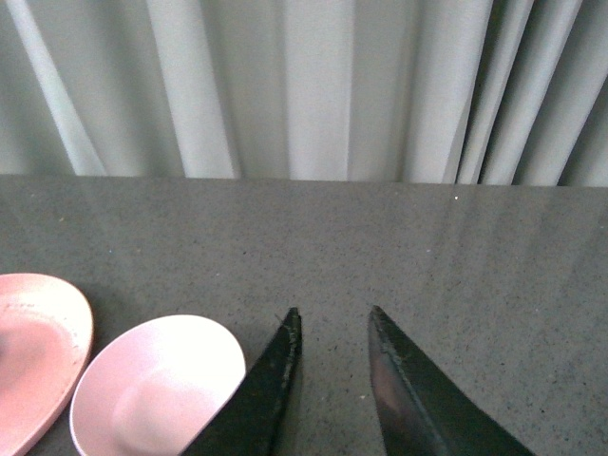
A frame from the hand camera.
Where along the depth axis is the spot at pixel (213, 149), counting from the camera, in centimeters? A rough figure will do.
The spot at pixel (213, 149) sits about 59 centimeters away.

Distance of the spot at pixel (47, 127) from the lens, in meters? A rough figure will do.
0.60 meters.

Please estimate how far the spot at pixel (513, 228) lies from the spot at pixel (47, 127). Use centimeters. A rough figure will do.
Roughly 72 centimeters.

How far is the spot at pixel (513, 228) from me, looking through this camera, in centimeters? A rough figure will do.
50 centimeters.

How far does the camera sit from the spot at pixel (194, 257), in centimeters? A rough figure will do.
About 45 centimeters.

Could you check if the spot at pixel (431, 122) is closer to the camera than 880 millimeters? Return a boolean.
true

